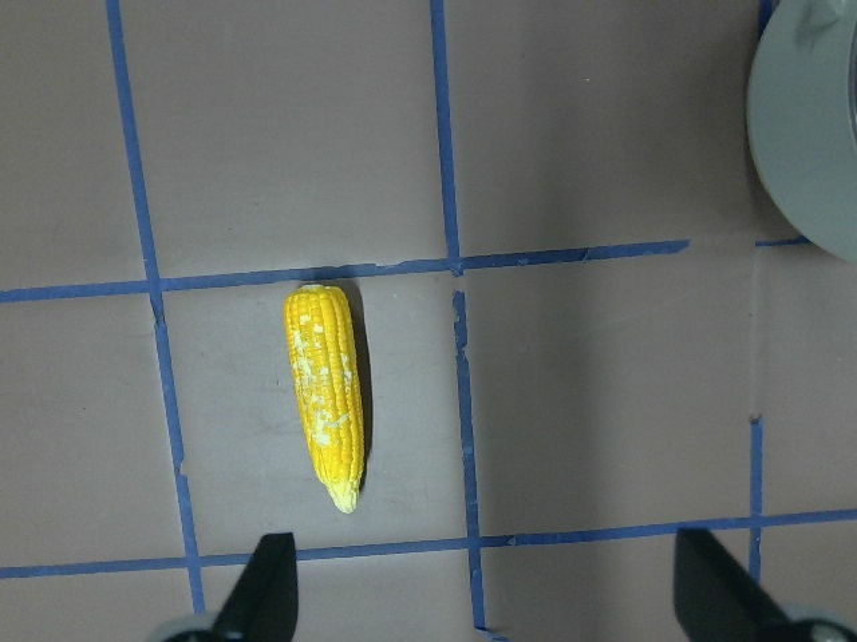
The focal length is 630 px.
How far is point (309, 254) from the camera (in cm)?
48.0
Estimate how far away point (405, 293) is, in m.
0.49
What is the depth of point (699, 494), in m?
0.52
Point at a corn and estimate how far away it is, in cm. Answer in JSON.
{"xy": [316, 314], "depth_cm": 44.5}
